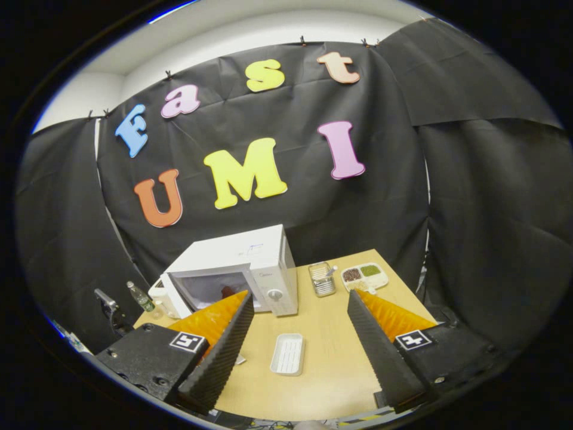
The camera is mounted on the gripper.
From the viewpoint of this photo, point (265,245) is 601 mm away.
The straight-line distance between the white tray at (287,353) and point (249,165) is 853 mm.
Measured in 3D, the distance from point (327,139) to point (194,331) is 893 mm.
The range from the camera to the white tray at (287,353) is 378 mm.
